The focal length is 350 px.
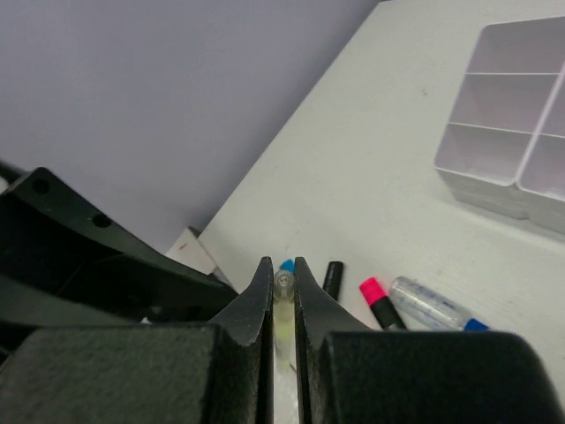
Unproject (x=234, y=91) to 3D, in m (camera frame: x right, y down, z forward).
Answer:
(-0.121, -0.276, 0.760)

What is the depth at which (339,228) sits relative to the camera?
0.538 m

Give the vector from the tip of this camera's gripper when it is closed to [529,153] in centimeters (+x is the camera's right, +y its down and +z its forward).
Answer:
(22.3, -7.7, 16.8)

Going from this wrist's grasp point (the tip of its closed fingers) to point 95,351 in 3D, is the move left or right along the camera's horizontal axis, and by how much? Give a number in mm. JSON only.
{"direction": "left", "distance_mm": 17}

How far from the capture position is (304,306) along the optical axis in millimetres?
93

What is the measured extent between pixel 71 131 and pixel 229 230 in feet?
1.128

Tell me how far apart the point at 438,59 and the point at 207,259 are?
22.17 inches

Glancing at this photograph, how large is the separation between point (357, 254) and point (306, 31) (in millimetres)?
572

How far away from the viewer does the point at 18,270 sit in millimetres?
164

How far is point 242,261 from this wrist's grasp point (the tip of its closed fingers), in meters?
0.511

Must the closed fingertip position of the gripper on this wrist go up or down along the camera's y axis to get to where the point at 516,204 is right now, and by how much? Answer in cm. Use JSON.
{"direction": "up", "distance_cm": 3.1}

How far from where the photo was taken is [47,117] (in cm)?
60.1

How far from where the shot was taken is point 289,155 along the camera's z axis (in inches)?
28.63

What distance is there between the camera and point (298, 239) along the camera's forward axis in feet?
1.910

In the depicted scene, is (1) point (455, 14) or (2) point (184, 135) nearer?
(1) point (455, 14)

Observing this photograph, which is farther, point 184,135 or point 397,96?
point 184,135

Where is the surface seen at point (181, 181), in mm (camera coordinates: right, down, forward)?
(-240, -80, 771)

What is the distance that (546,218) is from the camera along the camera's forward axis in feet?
1.108

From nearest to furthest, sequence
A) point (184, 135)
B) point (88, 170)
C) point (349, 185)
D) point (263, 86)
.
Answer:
1. point (349, 185)
2. point (88, 170)
3. point (184, 135)
4. point (263, 86)

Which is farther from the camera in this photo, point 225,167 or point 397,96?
point 225,167

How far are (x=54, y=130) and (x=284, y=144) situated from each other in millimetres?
435

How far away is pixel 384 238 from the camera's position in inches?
18.76

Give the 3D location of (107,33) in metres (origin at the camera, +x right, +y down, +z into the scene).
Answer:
(-0.320, -0.324, 0.602)

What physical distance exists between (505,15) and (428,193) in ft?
1.098

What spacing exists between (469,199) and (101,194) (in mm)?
658

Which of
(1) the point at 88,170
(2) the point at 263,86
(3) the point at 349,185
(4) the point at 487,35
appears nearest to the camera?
(4) the point at 487,35

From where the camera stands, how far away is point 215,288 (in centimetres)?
17.0
